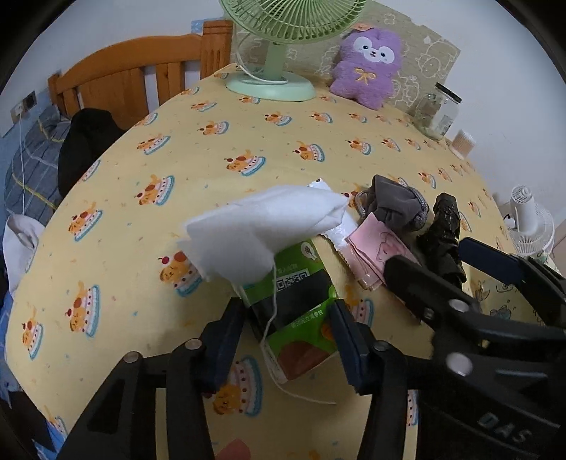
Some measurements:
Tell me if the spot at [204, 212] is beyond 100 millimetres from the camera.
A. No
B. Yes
B
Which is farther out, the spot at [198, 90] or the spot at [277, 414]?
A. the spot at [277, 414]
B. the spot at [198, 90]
B
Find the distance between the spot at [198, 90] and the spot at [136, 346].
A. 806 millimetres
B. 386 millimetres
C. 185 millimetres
B
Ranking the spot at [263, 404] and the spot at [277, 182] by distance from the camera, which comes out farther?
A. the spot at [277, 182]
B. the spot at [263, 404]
A
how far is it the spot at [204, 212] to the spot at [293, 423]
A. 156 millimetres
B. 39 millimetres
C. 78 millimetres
A
